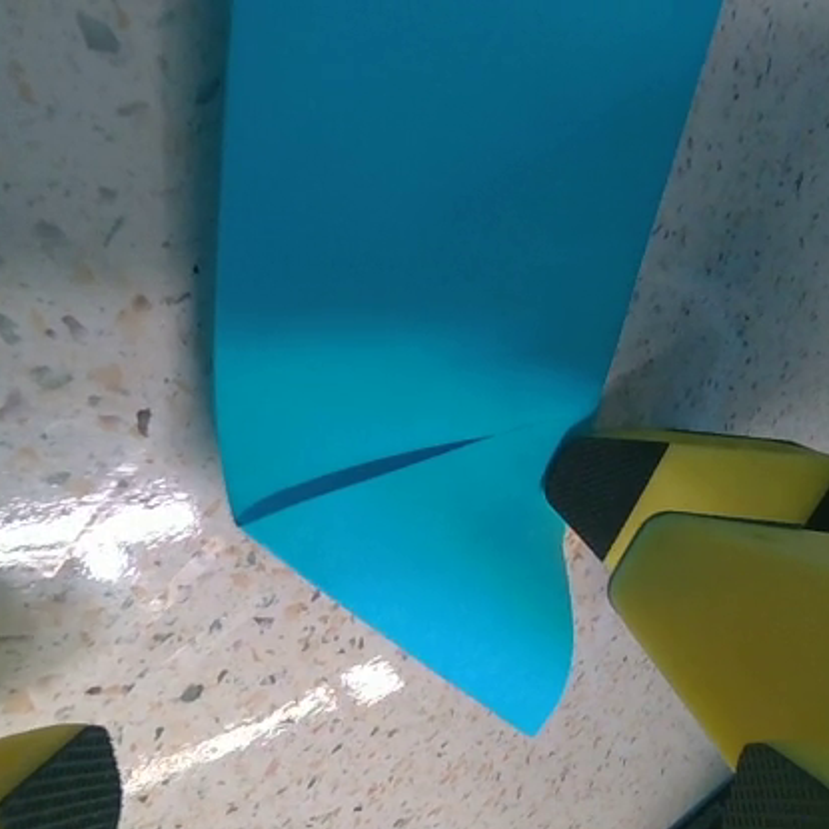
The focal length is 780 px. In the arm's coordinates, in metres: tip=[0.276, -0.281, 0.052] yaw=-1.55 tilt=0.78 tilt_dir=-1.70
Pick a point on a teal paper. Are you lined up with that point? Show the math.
Teal paper: pixel (446, 168)
Where the gripper would land if lowered straight down: (233, 592)
Error right in the image ≈ 0.043 m
Error up in the image ≈ 0.056 m
Image right, in the arm's axes = (cos(yaw), sin(yaw)) = (cos(-1.55), sin(-1.55)) = (0.021, -1.000)
Image up, in the arm's axes = (-sin(yaw), cos(yaw)) = (1.000, 0.021)
Move = error right · image right + error up · image up = 0.043 · (0.021, -1.000) + 0.056 · (1.000, 0.021) = (0.057, -0.042) m
Goal = tip + move = (0.276, -0.281) + (0.057, -0.042) = (0.333, -0.323) m
Distance to move = √(0.057² + (-0.042)²) = 0.071 m
Lined up (within 0.02 m)? 0.071 ≥ 0.02, so no
